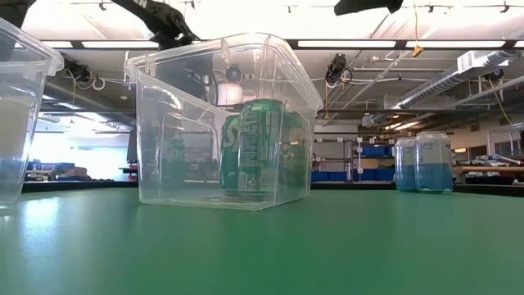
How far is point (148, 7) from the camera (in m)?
0.586
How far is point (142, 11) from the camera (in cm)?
58.3
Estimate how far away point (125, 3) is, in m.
0.566
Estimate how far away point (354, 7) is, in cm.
36.6
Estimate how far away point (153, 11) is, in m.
0.588
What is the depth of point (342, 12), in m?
0.378
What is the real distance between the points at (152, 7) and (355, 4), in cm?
44.8
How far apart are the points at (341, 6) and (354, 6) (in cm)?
1.9
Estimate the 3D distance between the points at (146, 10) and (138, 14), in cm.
2.5
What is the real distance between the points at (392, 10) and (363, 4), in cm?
8.4
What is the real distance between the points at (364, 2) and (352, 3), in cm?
1.6
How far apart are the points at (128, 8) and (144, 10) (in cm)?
3.4
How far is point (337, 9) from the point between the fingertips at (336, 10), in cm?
0.5
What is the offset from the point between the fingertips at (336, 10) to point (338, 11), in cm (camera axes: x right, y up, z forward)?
0.2, -0.5, -0.5
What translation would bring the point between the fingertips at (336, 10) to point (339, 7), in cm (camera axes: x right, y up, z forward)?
0.3, 0.0, -0.7
